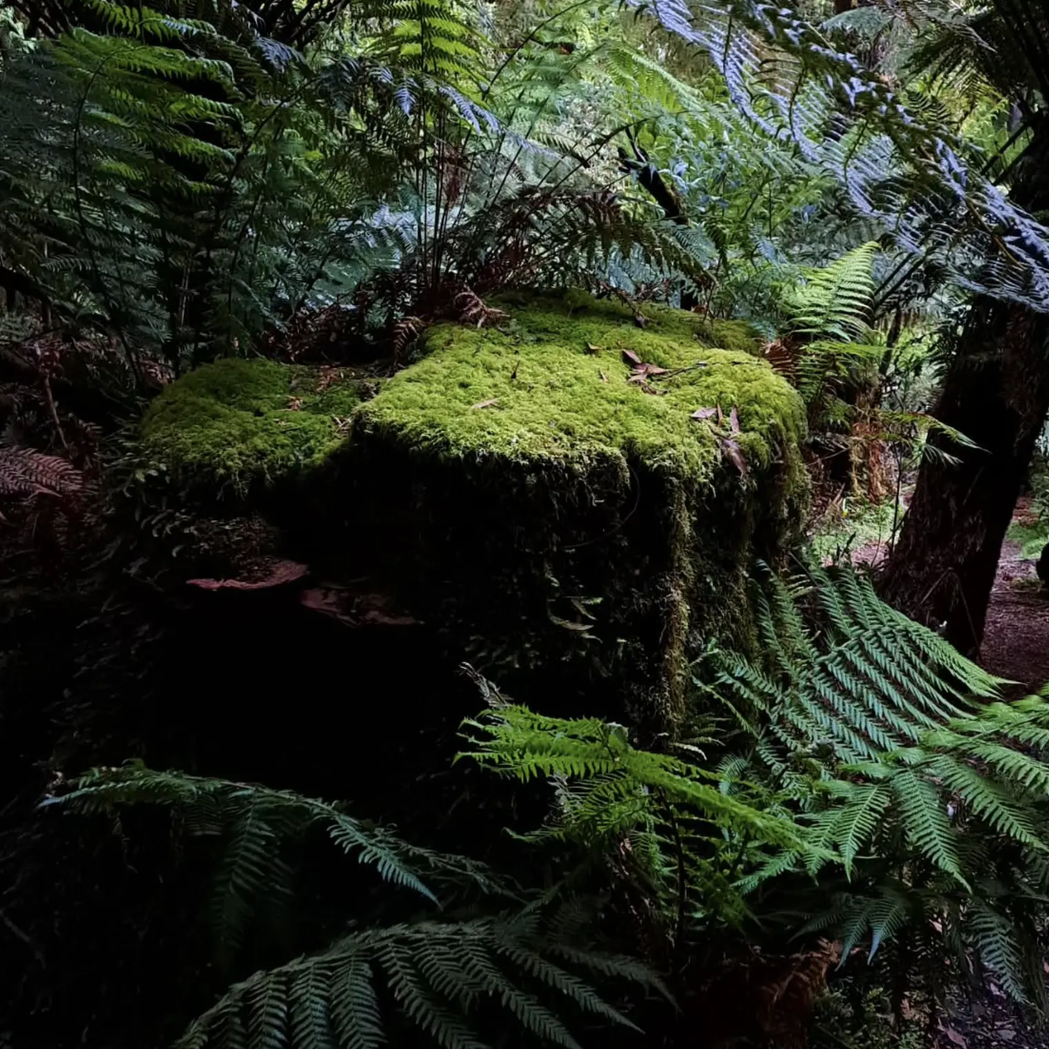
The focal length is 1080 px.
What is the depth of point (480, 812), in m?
1.53
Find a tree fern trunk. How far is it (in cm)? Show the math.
Position in the image: (976, 478)
Endpoints: (934, 626), (1019, 307)
Span in the image = √((1019 − 934)² + (626 − 307)²) = 330 px
Actual span ≈ 92.8 cm
Distance from the camera = focal length × actual span / span in the image = 1080 × 92.8 / 330 = 303.7 cm
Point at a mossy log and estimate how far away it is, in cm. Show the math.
Position in the image: (524, 490)
Endpoints: (144, 438), (799, 527)
Span in the image = √((799 − 144)² + (527 − 438)²) = 661 px
Actual span ≈ 100.6 cm
Distance from the camera = focal length × actual span / span in the image = 1080 × 100.6 / 661 = 164.4 cm
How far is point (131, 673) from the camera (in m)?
1.62
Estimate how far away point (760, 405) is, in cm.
179.7
